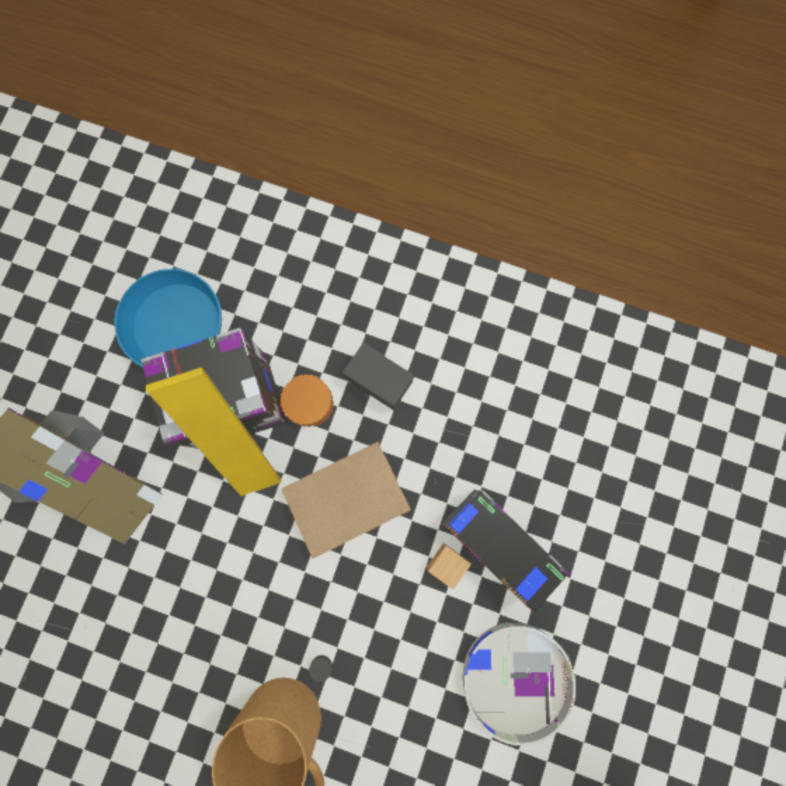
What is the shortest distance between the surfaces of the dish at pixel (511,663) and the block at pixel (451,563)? 6 centimeters
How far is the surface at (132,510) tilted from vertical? 58°
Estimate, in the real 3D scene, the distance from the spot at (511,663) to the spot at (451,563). 13 centimeters
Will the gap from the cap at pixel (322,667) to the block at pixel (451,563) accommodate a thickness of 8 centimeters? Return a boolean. true
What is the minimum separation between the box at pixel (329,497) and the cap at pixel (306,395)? 5 centimeters
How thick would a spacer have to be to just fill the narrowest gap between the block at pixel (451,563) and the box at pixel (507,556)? 1 centimeter
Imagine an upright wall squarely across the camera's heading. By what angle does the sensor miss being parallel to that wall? 81°
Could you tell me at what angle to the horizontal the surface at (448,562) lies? 1°
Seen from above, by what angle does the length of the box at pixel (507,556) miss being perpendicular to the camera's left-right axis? 46°
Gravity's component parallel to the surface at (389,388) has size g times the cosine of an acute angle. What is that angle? 90°
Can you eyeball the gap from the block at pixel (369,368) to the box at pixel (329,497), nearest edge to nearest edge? 4 centimeters
